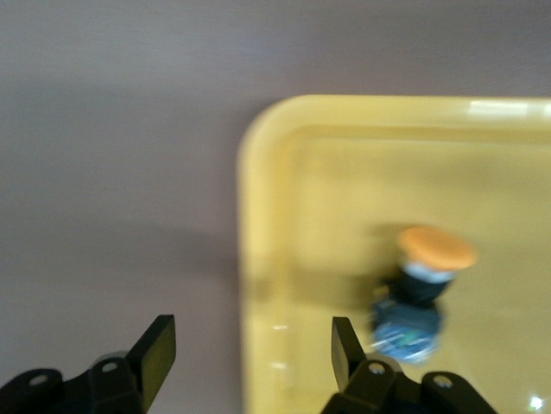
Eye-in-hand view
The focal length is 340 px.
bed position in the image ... no bed in this image
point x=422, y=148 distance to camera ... 190 millimeters
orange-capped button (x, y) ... x=417, y=293
